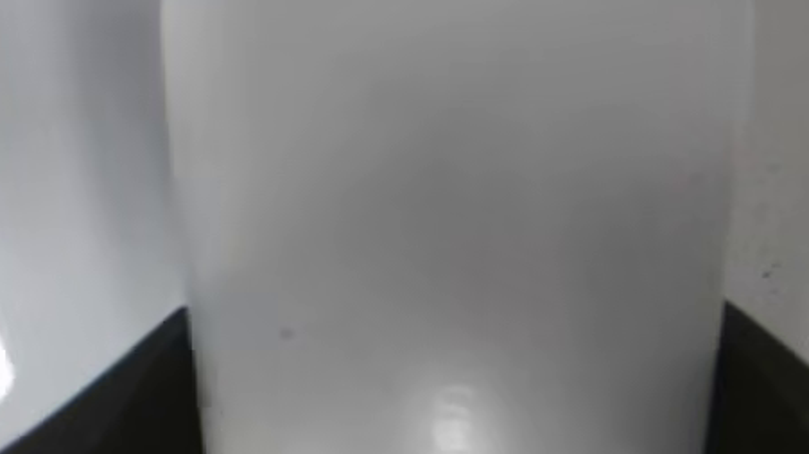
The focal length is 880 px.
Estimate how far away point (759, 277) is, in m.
0.15
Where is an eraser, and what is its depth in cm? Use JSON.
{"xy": [451, 171], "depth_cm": 9.3}
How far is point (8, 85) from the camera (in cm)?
12.8
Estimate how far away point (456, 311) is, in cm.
9.7
